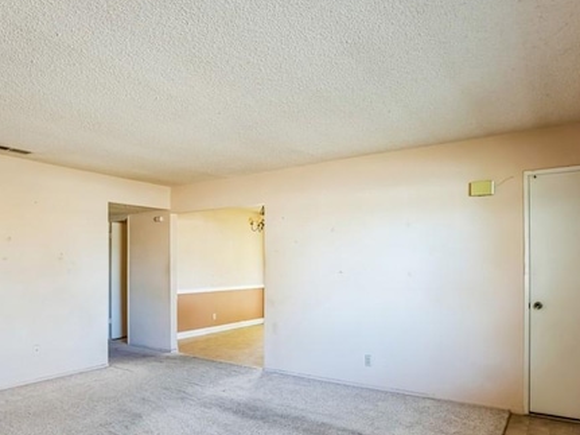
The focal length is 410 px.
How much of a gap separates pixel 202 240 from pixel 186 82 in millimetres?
5077

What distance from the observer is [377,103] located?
9.83ft

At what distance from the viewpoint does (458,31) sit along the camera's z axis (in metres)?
2.04

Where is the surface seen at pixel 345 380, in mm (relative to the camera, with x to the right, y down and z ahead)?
(624, 1821, 4426)

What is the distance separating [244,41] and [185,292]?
5.68 meters

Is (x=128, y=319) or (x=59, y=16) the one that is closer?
(x=59, y=16)

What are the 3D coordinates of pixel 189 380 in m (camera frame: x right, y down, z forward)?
(-1.13, 1.85, 4.63)

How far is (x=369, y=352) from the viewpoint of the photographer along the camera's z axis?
4.28 m

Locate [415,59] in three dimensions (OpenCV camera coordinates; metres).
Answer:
(0.73, -0.91, 2.33)

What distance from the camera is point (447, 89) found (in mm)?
2719

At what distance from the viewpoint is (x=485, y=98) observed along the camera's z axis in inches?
112

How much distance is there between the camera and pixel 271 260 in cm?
519

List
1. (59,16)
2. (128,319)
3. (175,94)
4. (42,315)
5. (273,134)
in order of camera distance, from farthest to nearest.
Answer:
(128,319) → (42,315) → (273,134) → (175,94) → (59,16)

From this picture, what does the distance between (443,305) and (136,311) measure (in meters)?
5.17

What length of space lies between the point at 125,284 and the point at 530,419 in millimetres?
6696

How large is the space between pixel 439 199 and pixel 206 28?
109 inches

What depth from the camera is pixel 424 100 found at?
9.56ft

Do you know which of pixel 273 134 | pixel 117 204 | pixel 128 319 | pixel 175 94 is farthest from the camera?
pixel 128 319

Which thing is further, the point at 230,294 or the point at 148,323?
the point at 230,294

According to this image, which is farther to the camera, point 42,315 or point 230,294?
point 230,294

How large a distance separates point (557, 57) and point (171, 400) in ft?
13.6

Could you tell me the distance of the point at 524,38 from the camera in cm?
207

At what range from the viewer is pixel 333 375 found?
14.9 ft
